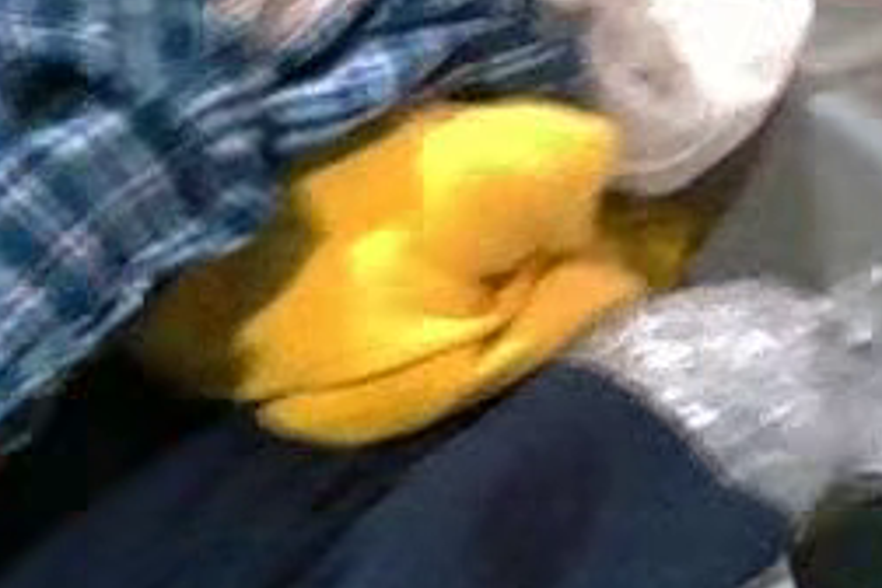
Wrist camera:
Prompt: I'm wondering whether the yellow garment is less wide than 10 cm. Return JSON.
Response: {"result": true}

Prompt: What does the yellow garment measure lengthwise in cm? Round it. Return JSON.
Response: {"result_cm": 12}

